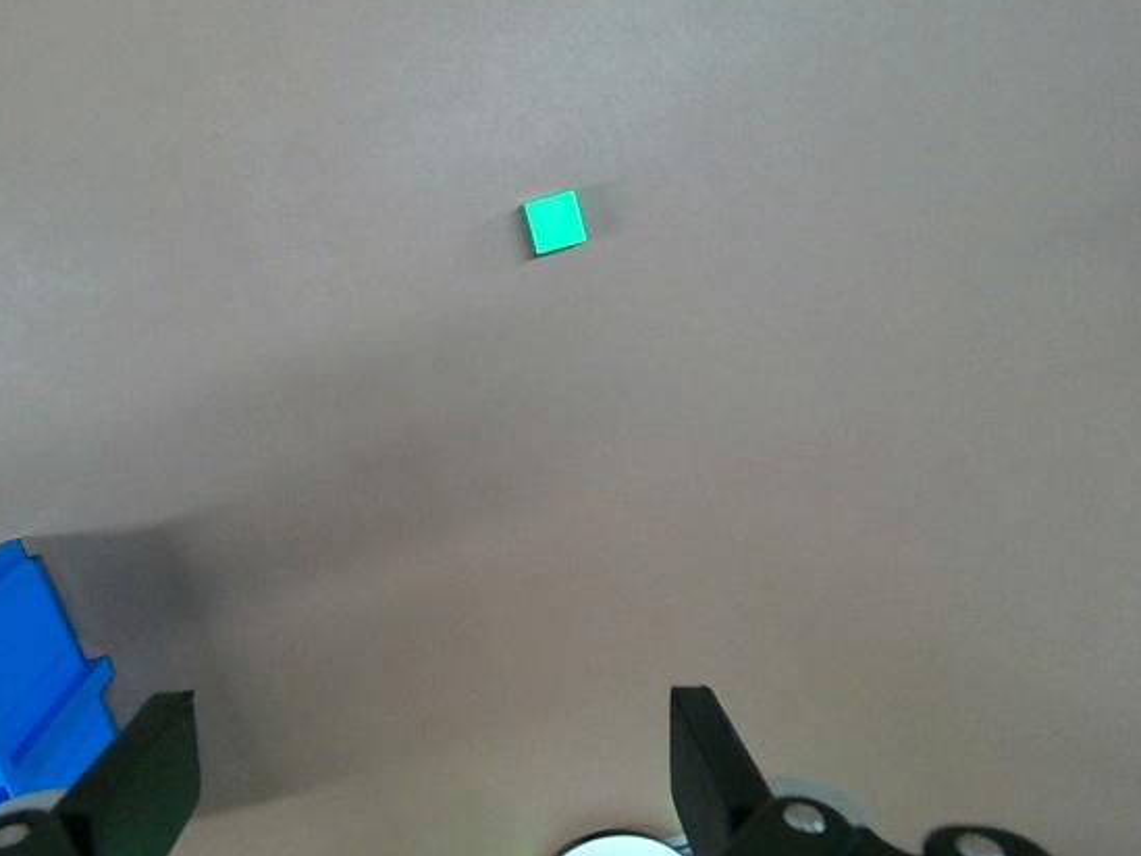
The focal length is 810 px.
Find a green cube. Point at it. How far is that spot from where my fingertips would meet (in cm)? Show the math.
Where the fingertips would meet: at (434, 703), depth: about 16.4 cm
Green cube: at (553, 219), depth: about 54.9 cm
Ahead = object depth - fingertip depth = 54.9 - 16.4 = 38.5 cm
Right of the fingertips: about 5.6 cm
Down from the fingertips: about -19.0 cm
Total distance = sqrt(ahead^2 + right^2 + down^2) = sqrt(38.5^2 + 5.6^2 + (-19.0)^2) = 43.3 cm
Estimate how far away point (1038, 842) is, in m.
0.712
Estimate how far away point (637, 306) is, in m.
0.585
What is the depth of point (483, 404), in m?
0.604
